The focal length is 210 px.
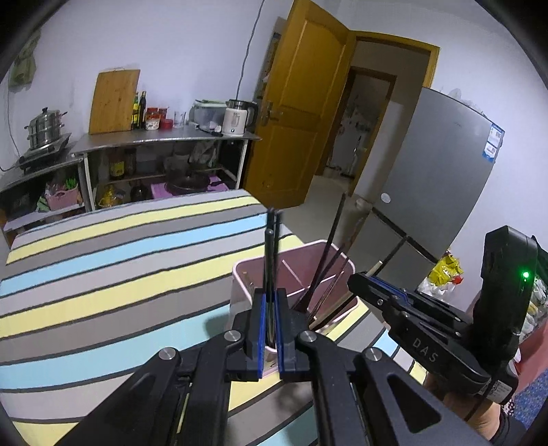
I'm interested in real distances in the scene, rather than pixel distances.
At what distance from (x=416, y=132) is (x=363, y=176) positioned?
219.7cm

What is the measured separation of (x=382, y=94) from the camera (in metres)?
2.31

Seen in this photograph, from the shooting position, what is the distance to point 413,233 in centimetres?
92.2

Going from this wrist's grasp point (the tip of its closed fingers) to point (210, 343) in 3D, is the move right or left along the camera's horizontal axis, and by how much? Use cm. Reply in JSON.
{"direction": "left", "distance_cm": 2.4}

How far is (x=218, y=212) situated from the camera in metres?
0.54

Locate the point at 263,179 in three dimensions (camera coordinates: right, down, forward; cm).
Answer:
(-6.4, -49.9, 171.5)

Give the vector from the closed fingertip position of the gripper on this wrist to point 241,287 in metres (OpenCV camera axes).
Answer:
(-0.028, 0.011, 0.066)

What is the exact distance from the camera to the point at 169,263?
14.27 inches

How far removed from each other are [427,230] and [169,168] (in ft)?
5.51

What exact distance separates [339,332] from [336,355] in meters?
0.31

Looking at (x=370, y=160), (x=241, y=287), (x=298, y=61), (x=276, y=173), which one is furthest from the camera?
(x=370, y=160)

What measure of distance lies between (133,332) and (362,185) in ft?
10.55

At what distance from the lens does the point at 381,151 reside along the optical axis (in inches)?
97.34

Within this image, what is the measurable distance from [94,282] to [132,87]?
134.5 cm

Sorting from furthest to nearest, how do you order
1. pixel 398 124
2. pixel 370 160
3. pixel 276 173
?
pixel 370 160 > pixel 398 124 > pixel 276 173

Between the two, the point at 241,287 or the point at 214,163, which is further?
the point at 214,163

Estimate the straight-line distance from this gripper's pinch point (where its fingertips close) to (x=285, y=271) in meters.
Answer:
0.13

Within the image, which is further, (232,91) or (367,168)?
(367,168)

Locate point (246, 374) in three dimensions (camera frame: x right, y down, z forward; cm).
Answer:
(-1.0, 5.2, 6.9)

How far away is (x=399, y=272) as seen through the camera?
3.340 ft

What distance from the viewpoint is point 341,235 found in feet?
6.61

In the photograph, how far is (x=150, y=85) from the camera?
0.96 m

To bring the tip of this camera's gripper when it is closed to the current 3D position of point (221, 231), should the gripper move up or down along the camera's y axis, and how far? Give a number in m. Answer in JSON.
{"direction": "up", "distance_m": 0.053}

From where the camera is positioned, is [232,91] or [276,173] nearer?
[232,91]

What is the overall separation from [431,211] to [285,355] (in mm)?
1102

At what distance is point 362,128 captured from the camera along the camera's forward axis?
332.8cm

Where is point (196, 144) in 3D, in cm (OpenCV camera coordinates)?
(-54.1, -68.7, 134.7)
